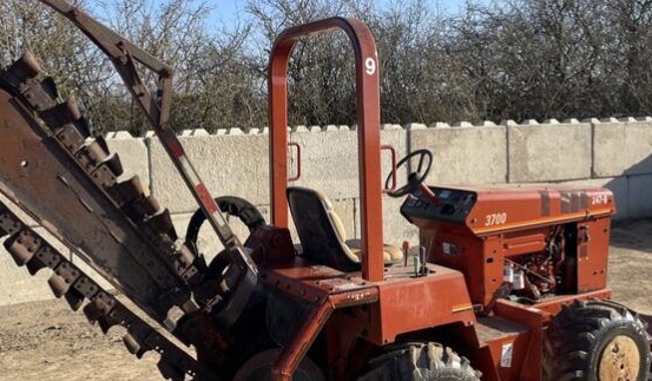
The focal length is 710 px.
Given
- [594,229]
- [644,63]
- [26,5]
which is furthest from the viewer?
[644,63]

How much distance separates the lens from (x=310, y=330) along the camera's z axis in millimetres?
3364

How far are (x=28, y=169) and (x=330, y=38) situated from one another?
37.6 ft

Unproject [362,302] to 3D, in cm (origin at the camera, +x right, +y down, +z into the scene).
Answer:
(18, 55, 351)

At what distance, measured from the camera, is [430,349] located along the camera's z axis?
11.8 ft

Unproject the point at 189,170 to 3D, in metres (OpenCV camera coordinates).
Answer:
(-0.67, -0.10, 3.50)

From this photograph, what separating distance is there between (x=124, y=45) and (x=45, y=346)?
388 centimetres

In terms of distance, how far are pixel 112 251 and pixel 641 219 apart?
33.9 feet

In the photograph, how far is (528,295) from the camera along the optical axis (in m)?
4.88

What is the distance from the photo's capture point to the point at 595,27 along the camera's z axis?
1873cm

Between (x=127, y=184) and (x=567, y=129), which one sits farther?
(x=567, y=129)

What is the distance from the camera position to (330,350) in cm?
402

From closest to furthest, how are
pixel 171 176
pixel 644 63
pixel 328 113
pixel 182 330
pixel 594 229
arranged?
pixel 182 330 < pixel 594 229 < pixel 171 176 < pixel 328 113 < pixel 644 63

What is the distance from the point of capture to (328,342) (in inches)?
158

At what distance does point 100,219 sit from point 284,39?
168 centimetres

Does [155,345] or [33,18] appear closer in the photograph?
[155,345]

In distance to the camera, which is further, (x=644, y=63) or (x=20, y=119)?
(x=644, y=63)

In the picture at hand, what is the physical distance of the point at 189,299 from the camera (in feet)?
12.0

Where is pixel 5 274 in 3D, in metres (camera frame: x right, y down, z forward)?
(-3.30, 0.86, 7.29)

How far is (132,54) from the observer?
335 cm

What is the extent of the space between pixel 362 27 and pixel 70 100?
1.41m

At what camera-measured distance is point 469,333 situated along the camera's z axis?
3943 millimetres

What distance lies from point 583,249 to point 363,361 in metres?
2.00
